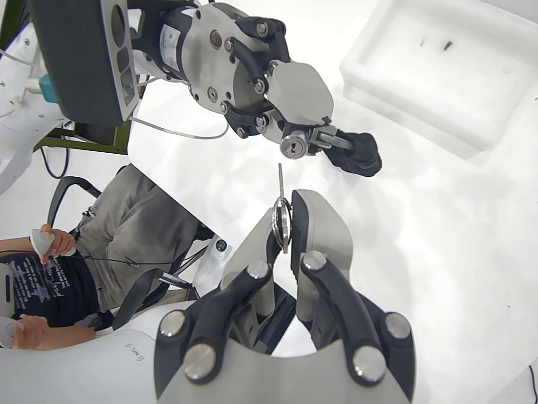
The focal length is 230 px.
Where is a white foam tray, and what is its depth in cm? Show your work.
Location: (414, 108)
Endpoints: (411, 130), (478, 1)
Apparent size = sqrt((478 - 411)^2 + (130 - 1)^2) = 145 px
Real size: about 20.1 cm
Distance = focal length * real size / apparent size = 230 * 20.1 / 145 = 31.9 cm
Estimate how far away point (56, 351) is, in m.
0.30
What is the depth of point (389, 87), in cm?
34.3
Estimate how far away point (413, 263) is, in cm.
37.9
